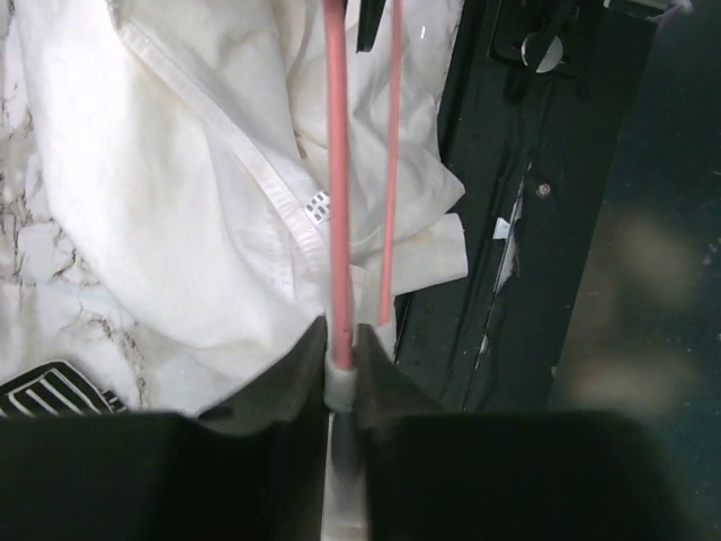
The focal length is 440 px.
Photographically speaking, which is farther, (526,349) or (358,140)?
(526,349)

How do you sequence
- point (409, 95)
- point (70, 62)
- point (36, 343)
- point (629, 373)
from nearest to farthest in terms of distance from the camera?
point (70, 62) → point (409, 95) → point (36, 343) → point (629, 373)

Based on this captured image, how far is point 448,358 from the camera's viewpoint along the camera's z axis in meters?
0.34

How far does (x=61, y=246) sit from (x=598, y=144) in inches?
15.79

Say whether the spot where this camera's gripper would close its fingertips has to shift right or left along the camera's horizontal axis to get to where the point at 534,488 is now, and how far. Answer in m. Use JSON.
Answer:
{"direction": "right", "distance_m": 0.018}

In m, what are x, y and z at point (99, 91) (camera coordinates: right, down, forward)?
(-0.134, -0.093, 0.222)

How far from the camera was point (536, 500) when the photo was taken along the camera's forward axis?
3.0 centimetres

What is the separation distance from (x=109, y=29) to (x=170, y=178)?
0.08 m

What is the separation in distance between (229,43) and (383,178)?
0.12 metres

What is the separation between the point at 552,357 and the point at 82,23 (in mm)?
365

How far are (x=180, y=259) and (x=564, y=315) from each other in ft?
0.90

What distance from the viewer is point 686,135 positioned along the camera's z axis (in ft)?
1.08

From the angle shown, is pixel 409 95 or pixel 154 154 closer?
pixel 154 154

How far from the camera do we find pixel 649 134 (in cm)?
32.8

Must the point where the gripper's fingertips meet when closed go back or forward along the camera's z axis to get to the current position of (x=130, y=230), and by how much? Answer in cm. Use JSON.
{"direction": "forward", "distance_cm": 8.4}

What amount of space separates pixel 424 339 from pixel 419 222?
0.309 ft

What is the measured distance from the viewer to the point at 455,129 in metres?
0.32

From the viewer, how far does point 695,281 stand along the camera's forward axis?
0.34 metres

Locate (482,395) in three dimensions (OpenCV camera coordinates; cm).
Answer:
(9.2, 9.2, 34.0)

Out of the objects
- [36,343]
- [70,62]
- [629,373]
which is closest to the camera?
[70,62]

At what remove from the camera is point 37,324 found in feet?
1.05

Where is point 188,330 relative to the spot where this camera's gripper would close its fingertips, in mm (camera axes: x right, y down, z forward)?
(-98, 14, 112)

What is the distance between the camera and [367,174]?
0.892 feet

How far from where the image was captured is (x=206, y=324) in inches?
10.31

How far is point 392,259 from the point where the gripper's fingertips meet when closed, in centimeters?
16.5

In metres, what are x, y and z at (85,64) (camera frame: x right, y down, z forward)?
(-0.140, -0.106, 0.220)

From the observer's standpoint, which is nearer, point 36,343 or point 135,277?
point 135,277
